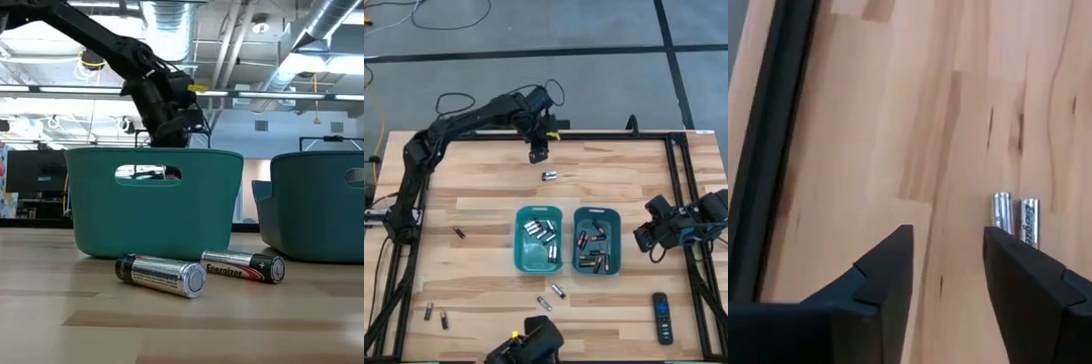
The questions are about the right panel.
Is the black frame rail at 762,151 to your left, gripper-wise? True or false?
true
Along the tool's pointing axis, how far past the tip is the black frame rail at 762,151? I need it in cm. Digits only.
8.8
